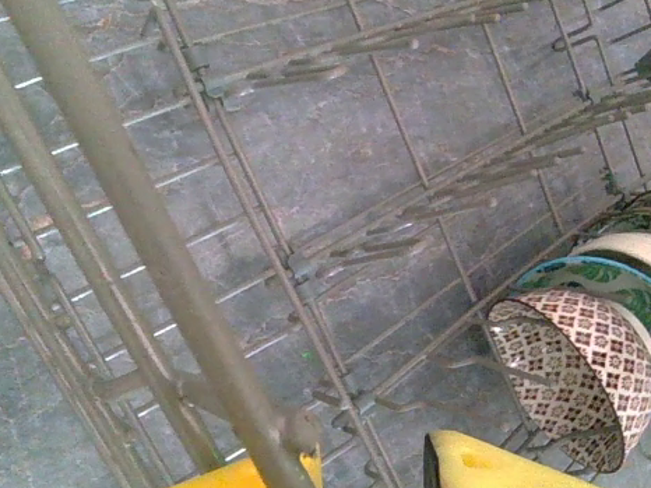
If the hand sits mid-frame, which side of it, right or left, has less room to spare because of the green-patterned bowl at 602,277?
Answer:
right
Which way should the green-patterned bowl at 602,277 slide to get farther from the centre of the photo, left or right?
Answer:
right
